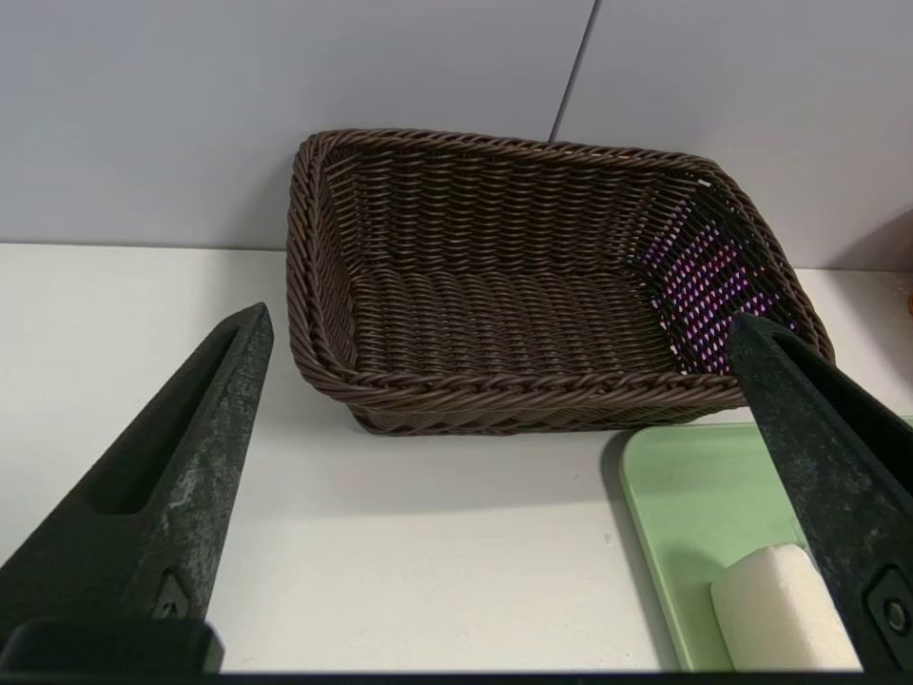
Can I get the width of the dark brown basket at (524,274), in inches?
7.4 inches
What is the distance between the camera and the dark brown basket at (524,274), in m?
0.468 metres
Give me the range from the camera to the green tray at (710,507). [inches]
14.8 inches
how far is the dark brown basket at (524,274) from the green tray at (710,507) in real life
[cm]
20.7 centimetres
